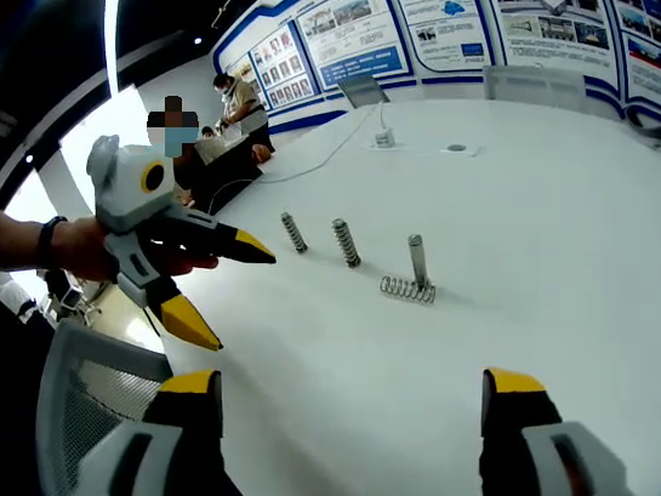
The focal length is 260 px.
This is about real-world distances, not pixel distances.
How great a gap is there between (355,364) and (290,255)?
0.188 meters

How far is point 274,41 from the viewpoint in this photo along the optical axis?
2445 mm

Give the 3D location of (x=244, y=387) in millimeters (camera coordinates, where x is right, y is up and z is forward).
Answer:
(-83, -128, 203)

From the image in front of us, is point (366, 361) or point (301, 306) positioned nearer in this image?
point (366, 361)

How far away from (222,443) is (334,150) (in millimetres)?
656

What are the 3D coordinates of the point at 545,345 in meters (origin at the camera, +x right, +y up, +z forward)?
(0.162, -0.074, 0.133)

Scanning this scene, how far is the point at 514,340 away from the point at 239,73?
459.8cm

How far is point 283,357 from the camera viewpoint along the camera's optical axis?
219 mm

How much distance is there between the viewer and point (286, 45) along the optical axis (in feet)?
7.842

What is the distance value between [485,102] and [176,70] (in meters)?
4.925

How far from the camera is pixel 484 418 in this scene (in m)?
0.070

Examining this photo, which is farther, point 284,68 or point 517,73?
point 284,68

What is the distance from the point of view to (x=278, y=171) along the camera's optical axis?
0.671 m

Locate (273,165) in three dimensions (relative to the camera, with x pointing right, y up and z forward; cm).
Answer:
(-17.9, 25.4, 74.7)

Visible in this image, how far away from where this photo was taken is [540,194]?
0.837 feet

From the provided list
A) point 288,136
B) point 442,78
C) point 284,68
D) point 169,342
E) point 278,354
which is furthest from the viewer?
point 288,136

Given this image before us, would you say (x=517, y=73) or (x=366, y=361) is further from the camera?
(x=517, y=73)

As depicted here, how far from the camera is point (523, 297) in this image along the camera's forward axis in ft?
0.562

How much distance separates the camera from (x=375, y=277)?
25.7cm

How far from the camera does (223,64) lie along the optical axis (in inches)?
132.77

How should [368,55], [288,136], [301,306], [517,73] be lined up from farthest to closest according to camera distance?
[288,136], [368,55], [517,73], [301,306]

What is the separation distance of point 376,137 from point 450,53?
181.3cm

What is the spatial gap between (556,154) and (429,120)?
1.309 ft
